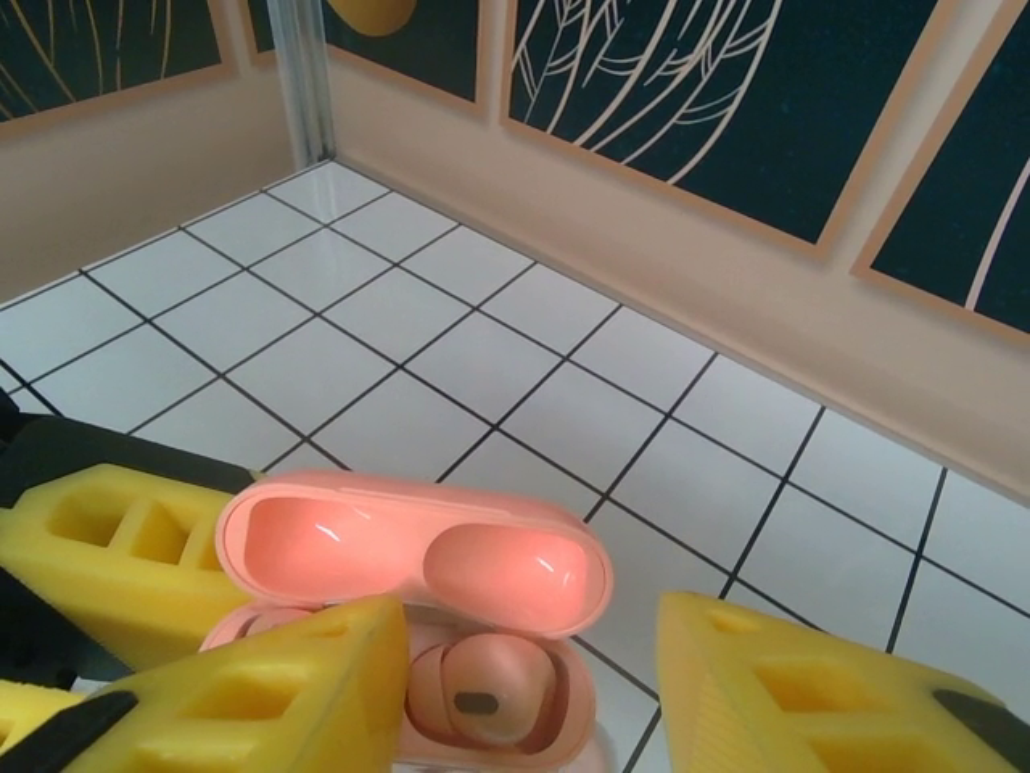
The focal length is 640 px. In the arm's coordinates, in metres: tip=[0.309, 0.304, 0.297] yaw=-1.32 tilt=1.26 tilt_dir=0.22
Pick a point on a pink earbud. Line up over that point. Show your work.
Pink earbud: at (480, 688)
Where the gripper would land: (527, 636)
Gap right in the picture ≈ -0.006 m
Gap up in the picture ≈ -0.008 m
Picture right, in the arm's axes = (cos(yaw), sin(yaw)) = (cos(-1.32), sin(-1.32)) = (0.248, -0.969)
Picture up, in the arm's axes = (-sin(yaw), cos(yaw)) = (0.969, 0.248)
Move = gap right × picture right + gap up × picture up = -0.006 × (0.248, -0.969) + (-0.008) × (0.969, 0.248) = (-0.009, 0.004) m
Target = tip + move = (0.309, 0.304) + (-0.009, 0.004) = (0.300, 0.308) m
Length of the move = √((-0.009)² + 0.004²) = 0.010 m
Lined up before moving (within 0.02 m)? 0.010 < 0.02, so yes
